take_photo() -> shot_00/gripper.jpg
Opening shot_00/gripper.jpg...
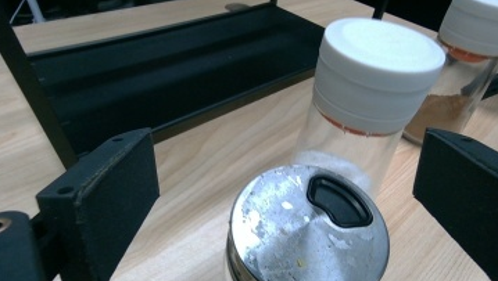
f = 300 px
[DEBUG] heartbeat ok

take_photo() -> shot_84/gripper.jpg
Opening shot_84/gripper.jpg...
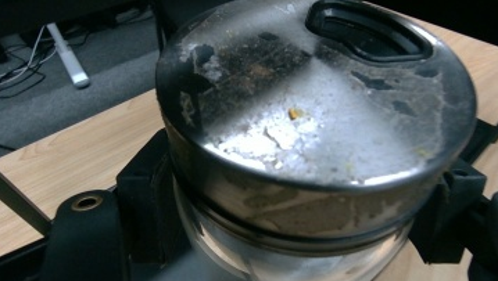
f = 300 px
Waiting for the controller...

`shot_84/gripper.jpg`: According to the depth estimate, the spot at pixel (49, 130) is one hundred forty-three centimetres from the camera.
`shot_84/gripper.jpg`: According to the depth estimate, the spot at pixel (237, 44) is eight centimetres from the camera.
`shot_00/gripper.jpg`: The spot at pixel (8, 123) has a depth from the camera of twenty-six centimetres.
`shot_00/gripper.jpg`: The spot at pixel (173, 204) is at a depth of twenty-one centimetres.
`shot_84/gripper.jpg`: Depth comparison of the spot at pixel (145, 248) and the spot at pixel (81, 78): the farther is the spot at pixel (81, 78).
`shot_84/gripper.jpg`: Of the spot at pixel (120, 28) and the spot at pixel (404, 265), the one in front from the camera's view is the spot at pixel (404, 265).
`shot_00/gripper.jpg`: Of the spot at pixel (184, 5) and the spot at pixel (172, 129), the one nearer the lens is the spot at pixel (172, 129).
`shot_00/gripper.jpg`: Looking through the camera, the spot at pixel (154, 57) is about thirty-four centimetres away.
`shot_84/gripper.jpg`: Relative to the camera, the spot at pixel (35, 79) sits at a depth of one hundred seventy-six centimetres.
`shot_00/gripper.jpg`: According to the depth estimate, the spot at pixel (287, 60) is thirty-five centimetres from the camera.
